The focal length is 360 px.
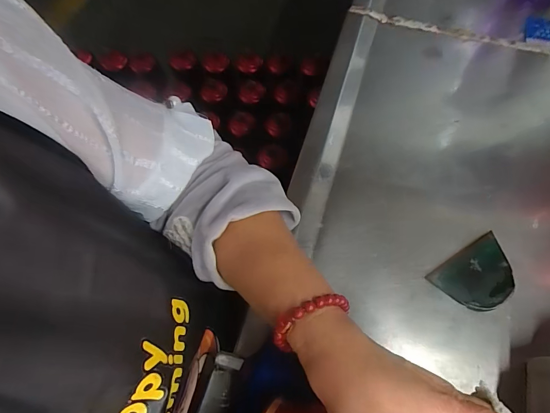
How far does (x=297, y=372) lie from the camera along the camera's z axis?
26.7cm

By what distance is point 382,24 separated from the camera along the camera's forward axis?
50.1 centimetres

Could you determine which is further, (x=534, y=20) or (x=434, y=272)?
(x=534, y=20)

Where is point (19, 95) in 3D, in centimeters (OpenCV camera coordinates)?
(-12.7, -5.6, 19.3)

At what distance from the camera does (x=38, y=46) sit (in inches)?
8.09

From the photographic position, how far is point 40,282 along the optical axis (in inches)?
7.46

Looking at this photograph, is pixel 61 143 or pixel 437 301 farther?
pixel 437 301

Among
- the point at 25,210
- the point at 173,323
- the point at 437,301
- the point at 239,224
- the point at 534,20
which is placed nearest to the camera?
the point at 25,210

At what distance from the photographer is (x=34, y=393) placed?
17.4cm

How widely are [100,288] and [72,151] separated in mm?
83

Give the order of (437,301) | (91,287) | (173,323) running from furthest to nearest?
1. (437,301)
2. (173,323)
3. (91,287)

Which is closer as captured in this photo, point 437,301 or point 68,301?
point 68,301

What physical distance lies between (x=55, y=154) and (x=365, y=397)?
21.4 cm

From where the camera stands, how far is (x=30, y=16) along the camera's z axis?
0.647ft

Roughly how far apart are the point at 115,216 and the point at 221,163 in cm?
9.8

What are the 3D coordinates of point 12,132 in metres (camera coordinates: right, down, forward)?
(-0.130, -0.036, 0.190)

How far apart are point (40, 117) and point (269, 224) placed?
6.13 inches

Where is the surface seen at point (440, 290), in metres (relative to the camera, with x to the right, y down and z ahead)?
(0.161, 0.082, 0.342)

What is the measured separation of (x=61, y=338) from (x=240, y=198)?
147mm

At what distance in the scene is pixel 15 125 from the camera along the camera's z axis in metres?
0.19

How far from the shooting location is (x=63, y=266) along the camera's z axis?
0.661 feet

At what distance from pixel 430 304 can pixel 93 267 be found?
0.29 meters

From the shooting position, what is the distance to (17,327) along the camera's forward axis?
17.5 cm
